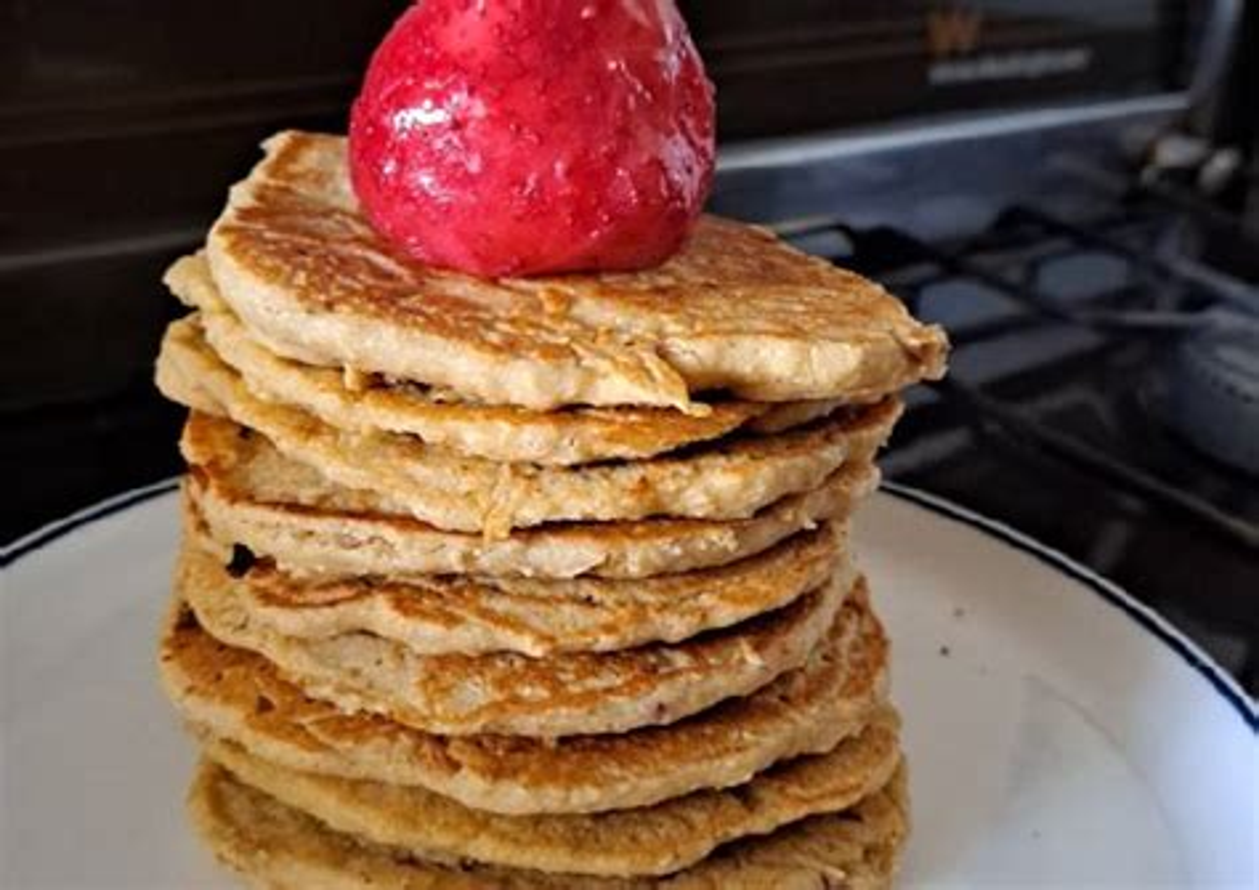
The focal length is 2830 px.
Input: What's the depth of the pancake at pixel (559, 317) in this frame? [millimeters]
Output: approximately 419 millimeters
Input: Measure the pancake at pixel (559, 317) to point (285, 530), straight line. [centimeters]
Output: approximately 5.2 centimeters
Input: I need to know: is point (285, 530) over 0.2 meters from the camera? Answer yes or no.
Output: yes
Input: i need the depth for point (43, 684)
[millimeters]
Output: approximately 487 millimeters
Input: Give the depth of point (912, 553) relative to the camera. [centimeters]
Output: approximately 54.7 centimeters
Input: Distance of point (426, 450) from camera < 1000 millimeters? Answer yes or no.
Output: yes
